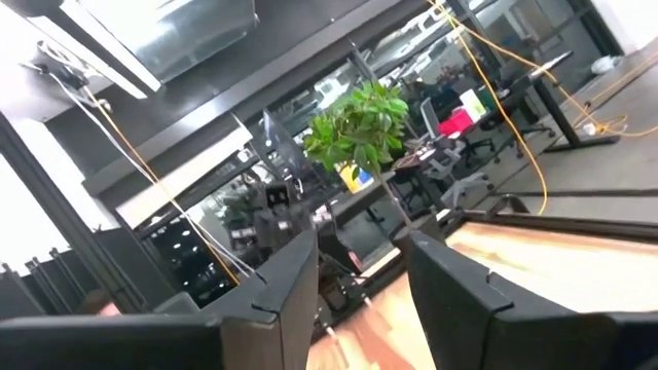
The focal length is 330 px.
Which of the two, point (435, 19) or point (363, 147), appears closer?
point (363, 147)

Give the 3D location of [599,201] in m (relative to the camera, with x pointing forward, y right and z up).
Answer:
(2.085, 1.688, -0.111)

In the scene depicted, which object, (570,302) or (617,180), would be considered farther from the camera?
(617,180)

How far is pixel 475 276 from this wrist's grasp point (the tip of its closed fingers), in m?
0.043

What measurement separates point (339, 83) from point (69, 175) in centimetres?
296.8

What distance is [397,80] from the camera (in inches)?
153.85

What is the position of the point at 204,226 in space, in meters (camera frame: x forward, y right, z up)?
(3.615, -1.423, -0.460)

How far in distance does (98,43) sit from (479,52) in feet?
12.829

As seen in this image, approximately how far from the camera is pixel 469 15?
4000 mm

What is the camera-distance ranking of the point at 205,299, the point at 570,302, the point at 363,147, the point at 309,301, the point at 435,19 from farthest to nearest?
the point at 435,19, the point at 205,299, the point at 363,147, the point at 570,302, the point at 309,301

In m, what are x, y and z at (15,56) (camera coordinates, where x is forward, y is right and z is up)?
(2.354, -2.280, 0.919)

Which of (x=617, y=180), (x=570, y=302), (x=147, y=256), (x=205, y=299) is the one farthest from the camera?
(x=205, y=299)

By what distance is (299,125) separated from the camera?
12.413 ft

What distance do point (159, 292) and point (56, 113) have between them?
2106 mm

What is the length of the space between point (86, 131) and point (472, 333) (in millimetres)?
4227

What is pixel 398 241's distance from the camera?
72.6 cm

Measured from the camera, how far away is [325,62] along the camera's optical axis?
148.26 inches

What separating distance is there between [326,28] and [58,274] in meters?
3.408

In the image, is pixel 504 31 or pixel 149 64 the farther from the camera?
pixel 504 31

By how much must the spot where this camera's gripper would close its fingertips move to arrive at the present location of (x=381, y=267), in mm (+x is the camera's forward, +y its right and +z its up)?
(756, 114, -199)

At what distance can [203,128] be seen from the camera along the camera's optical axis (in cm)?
359.0

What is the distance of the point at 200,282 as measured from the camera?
140.96 inches

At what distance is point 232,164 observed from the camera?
366.1cm

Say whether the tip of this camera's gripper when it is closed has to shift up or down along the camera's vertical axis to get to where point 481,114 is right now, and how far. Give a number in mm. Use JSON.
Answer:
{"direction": "up", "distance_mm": 574}

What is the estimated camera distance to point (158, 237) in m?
3.533

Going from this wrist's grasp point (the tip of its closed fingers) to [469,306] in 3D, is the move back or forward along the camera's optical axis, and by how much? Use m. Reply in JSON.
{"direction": "back", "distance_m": 0.045}

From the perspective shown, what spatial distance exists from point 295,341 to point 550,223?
2.053 feet
